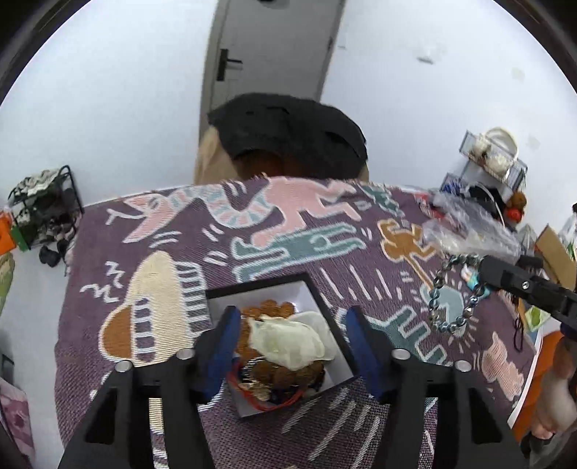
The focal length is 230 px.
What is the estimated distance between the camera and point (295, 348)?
0.584 ft

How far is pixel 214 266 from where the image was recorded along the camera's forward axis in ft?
0.921

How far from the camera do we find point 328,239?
1.208 feet

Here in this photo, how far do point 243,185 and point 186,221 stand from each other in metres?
0.123

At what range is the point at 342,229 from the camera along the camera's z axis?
39.6 centimetres

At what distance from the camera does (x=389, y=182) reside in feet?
3.723

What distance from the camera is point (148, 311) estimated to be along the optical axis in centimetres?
21.0

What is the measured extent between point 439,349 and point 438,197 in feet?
1.191

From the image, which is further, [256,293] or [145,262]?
[145,262]

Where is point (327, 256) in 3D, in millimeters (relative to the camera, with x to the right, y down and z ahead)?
(59, 33, 335)

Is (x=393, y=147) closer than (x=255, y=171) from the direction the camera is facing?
No

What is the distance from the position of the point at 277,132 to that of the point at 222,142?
0.148m

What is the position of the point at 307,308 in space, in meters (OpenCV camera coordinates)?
(0.020, 0.076, 0.222)

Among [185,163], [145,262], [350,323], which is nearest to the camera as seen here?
[350,323]

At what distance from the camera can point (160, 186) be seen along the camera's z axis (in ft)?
4.964

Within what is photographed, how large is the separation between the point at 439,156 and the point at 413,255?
29.76 inches

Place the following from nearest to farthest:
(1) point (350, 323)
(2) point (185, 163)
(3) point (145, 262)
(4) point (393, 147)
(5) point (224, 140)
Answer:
(1) point (350, 323)
(3) point (145, 262)
(5) point (224, 140)
(4) point (393, 147)
(2) point (185, 163)

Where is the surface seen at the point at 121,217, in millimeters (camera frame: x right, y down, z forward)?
(-280, -34, 301)

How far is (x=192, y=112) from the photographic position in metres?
1.266

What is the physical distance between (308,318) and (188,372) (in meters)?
0.154

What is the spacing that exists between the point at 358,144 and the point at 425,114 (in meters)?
0.575

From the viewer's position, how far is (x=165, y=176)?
1.484 metres

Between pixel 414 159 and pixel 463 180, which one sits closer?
pixel 463 180
